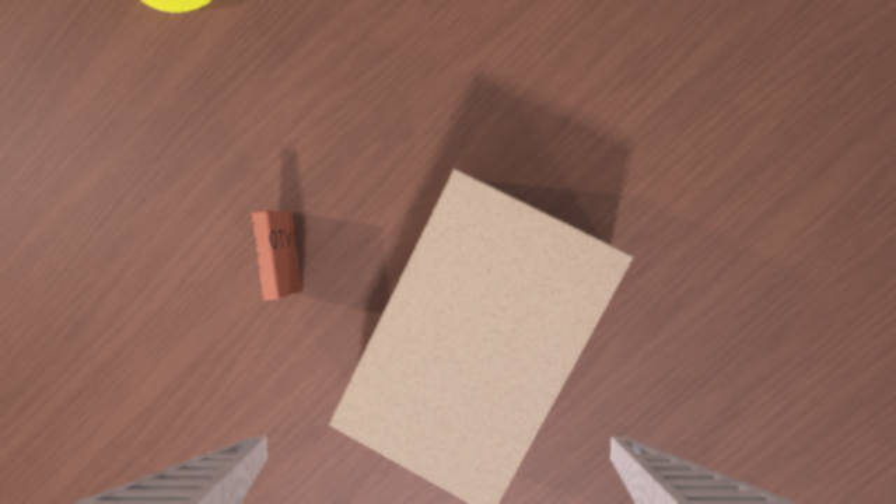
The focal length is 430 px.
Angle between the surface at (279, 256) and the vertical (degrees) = 2
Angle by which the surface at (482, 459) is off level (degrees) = 0
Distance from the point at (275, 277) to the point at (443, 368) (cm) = 10.8
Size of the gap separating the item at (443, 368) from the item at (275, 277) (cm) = 6.0
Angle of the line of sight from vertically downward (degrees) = 7
